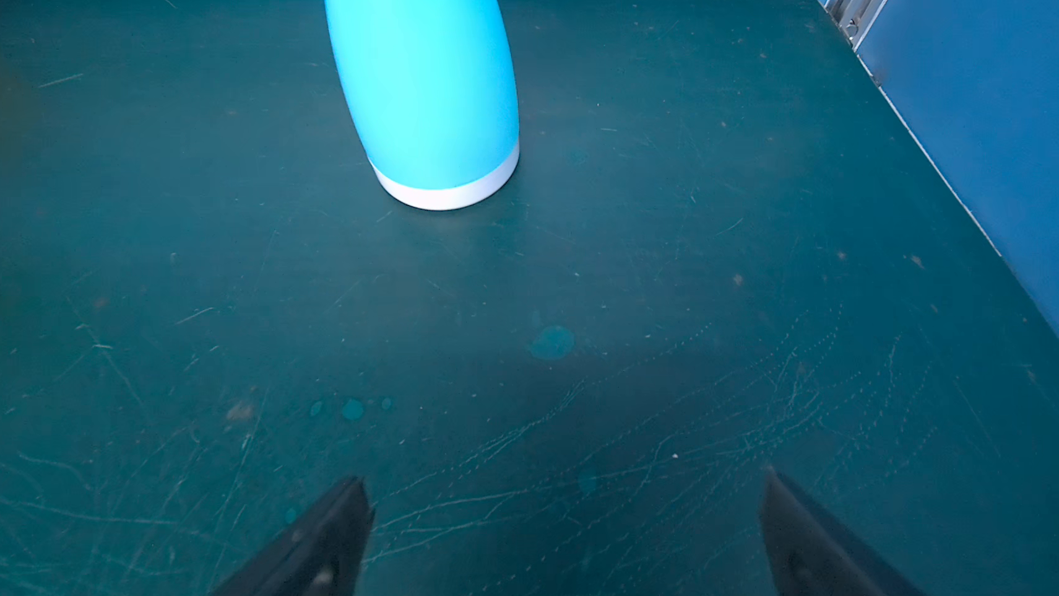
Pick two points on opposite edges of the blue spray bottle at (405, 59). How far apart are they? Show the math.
Physical span ≈ 7.5 cm
Edge pixels: (339, 75), (505, 36)
Span in pixels = sqrt((505 - 339)^2 + (75 - 36)^2) = 171 px
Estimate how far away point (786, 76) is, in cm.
30.9
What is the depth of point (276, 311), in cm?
19.4
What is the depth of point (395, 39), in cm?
16.6
